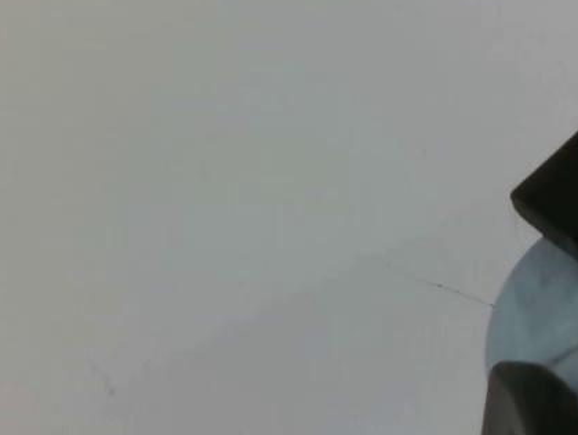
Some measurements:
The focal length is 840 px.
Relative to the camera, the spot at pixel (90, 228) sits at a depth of 42 cm.
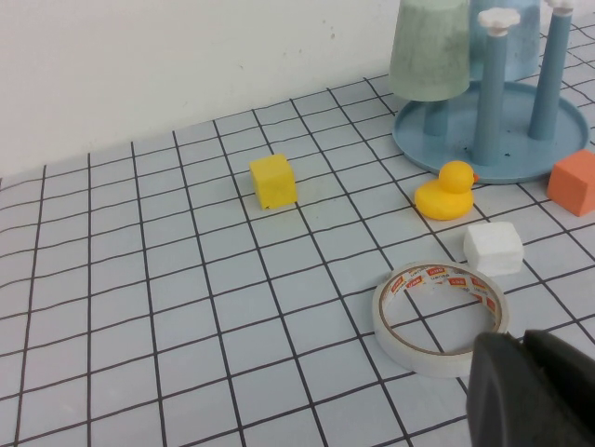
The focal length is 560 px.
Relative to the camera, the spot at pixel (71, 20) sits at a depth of 57 cm.
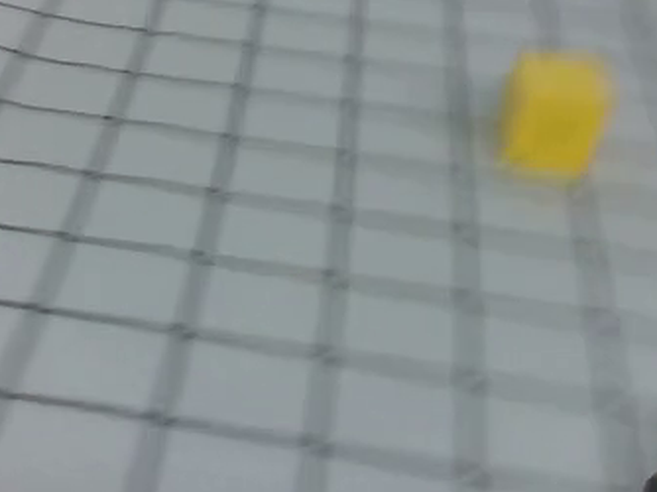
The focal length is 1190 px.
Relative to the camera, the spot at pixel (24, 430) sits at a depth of 34 cm.
